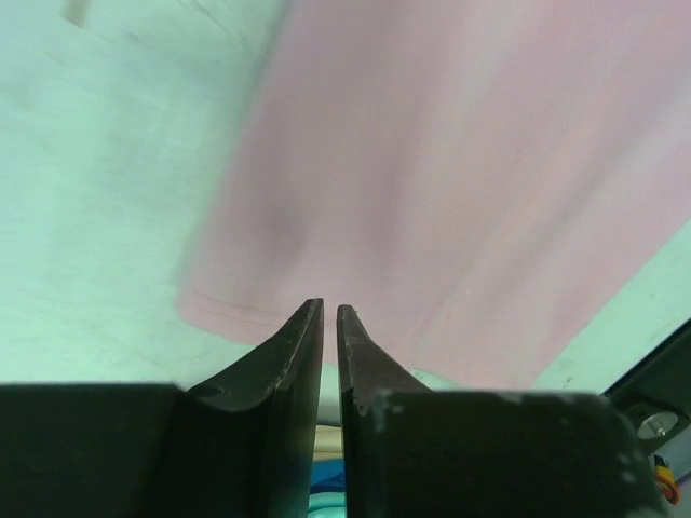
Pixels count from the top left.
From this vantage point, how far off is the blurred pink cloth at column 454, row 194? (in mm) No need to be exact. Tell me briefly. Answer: 187 mm, roughly.
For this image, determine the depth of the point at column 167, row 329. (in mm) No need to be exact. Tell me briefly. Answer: About 204 mm from the camera.
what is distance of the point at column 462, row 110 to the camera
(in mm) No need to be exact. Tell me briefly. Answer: Somewhere near 167 mm.
